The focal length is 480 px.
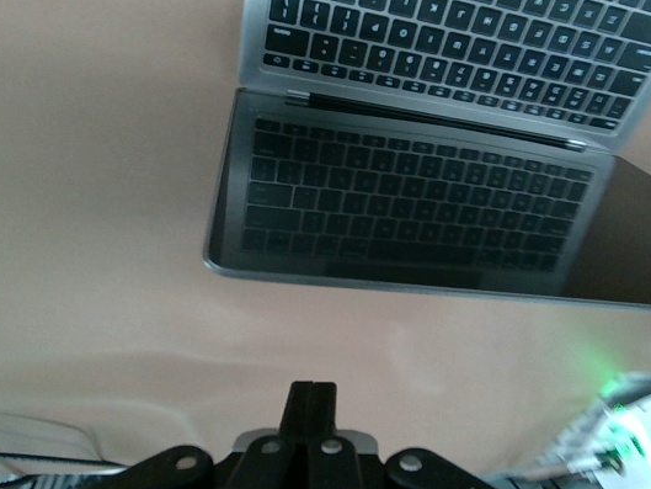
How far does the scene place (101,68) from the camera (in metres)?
0.302

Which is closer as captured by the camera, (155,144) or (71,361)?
(155,144)

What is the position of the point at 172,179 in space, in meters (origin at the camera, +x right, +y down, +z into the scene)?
(-0.113, -0.049, 0.357)

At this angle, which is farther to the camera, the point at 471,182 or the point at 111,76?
the point at 111,76

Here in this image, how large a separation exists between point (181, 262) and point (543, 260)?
30.0cm

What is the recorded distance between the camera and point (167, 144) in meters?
0.339

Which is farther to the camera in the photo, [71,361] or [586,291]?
[71,361]

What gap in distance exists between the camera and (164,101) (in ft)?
1.047

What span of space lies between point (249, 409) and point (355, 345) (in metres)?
0.156

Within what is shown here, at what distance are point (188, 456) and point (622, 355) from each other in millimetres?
606

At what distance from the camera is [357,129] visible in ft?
0.978

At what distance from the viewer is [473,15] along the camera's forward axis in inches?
11.69

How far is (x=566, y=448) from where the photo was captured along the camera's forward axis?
711 millimetres

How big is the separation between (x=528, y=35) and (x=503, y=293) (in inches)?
8.71

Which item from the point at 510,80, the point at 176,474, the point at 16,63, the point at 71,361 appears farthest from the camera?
the point at 71,361

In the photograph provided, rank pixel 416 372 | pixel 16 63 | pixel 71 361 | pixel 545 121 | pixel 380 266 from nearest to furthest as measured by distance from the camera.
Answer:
1. pixel 380 266
2. pixel 16 63
3. pixel 545 121
4. pixel 71 361
5. pixel 416 372

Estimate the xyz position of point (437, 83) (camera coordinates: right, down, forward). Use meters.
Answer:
(0.078, -0.112, 0.324)

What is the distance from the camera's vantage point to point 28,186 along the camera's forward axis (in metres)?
0.350

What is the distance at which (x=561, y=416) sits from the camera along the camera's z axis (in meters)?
0.646

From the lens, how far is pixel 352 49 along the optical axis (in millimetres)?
305

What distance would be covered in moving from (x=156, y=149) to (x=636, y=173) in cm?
35.2

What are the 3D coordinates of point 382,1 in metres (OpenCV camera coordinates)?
(0.035, -0.149, 0.287)

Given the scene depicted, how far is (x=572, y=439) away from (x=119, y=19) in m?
0.763
